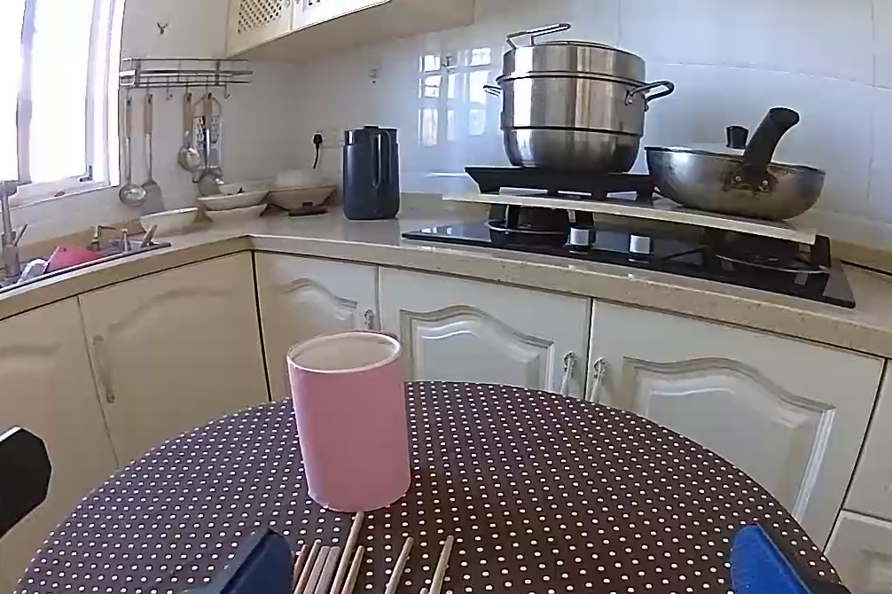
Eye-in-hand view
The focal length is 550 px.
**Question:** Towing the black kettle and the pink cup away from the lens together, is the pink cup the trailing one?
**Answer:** yes

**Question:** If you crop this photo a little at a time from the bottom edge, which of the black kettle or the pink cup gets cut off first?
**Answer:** the pink cup

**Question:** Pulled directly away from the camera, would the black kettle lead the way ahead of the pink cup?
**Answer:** yes

